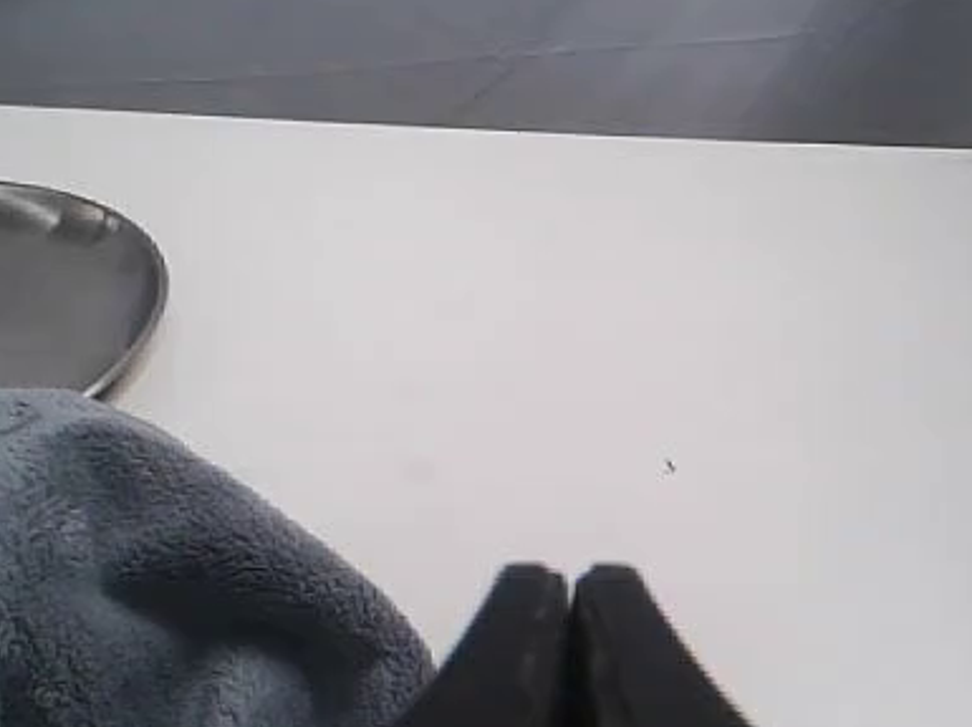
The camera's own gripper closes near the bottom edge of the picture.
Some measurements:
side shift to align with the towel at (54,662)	left by 11 centimetres
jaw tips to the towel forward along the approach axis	13 centimetres
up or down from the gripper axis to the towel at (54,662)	down
